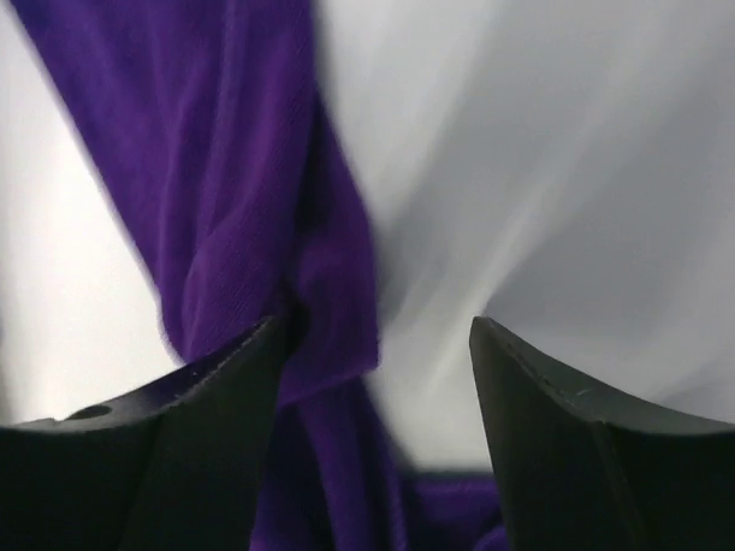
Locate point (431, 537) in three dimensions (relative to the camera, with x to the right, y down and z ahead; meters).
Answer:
(0.024, 0.097, 0.172)

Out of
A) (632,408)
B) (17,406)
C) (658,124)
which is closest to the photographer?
(632,408)

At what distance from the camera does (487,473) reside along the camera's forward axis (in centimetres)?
16.1

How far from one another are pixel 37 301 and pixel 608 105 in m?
0.32

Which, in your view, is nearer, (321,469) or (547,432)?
(547,432)

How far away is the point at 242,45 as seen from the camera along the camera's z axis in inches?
6.00

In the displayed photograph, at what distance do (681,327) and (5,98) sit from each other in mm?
317

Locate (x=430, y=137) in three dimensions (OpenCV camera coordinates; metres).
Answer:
(0.019, -0.041, 0.140)

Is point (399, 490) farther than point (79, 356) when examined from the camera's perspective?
No

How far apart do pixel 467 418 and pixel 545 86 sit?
0.10m

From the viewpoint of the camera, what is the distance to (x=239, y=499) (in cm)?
10.0

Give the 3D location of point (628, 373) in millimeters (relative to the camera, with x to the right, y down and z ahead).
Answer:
(73, 27, 129)

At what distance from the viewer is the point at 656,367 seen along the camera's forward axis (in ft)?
0.41

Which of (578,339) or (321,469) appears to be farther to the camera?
(321,469)

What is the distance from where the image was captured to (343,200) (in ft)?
0.51

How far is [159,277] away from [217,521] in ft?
0.42

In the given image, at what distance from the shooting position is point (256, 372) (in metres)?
0.12

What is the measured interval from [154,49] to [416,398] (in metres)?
0.16

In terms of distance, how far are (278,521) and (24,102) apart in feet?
0.78

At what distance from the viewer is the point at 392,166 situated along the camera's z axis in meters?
0.15

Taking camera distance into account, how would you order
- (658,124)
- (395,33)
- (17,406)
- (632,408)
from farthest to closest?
1. (17,406)
2. (395,33)
3. (658,124)
4. (632,408)

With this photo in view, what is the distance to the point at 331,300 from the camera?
15.8cm

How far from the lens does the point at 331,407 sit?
17.0 centimetres
